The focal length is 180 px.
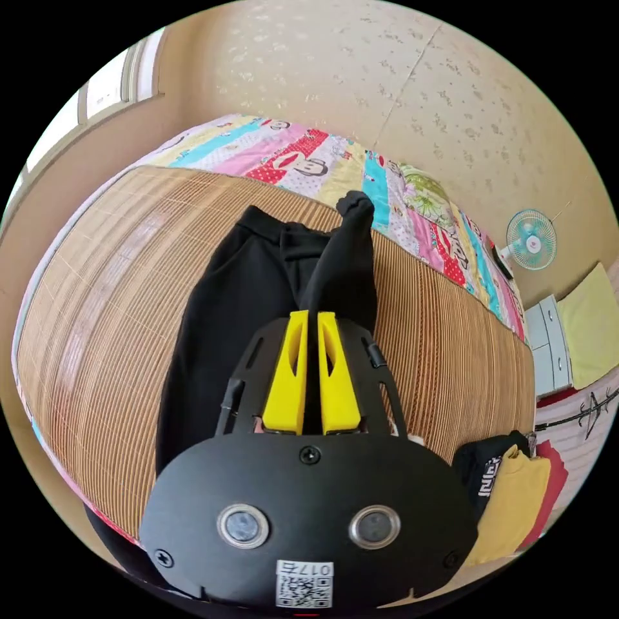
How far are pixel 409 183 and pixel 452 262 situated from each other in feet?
1.45

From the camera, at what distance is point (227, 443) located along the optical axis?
0.04 metres

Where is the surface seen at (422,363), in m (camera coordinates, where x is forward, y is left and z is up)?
(0.325, -0.234, -0.100)

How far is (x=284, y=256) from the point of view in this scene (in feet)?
0.93

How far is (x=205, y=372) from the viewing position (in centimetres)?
21.0

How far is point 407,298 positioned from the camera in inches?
14.78

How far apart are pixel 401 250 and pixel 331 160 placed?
473 mm

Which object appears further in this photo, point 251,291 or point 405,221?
point 405,221

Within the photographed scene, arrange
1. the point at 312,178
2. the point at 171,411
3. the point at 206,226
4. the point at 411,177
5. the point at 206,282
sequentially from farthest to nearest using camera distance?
the point at 411,177, the point at 312,178, the point at 206,226, the point at 206,282, the point at 171,411

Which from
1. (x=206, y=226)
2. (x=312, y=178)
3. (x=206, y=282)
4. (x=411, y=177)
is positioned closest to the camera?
(x=206, y=282)

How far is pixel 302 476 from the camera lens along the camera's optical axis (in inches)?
1.51

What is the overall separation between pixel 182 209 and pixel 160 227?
0.07m

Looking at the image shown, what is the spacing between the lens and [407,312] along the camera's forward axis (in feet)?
1.18

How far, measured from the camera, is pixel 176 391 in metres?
0.19

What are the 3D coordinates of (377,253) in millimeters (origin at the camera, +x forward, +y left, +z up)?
(403, -164, 151)

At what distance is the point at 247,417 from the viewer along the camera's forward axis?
59 millimetres

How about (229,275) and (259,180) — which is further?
(259,180)

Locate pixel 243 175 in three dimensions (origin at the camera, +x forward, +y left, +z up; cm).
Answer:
(40.0, 19.0, 40.2)

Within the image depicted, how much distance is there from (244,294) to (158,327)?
6.37 inches

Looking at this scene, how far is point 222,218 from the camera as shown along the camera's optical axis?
332 mm

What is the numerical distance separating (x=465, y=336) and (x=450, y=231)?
0.49 metres

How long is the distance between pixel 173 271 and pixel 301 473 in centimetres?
36.2

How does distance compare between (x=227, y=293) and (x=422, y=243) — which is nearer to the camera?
(x=227, y=293)
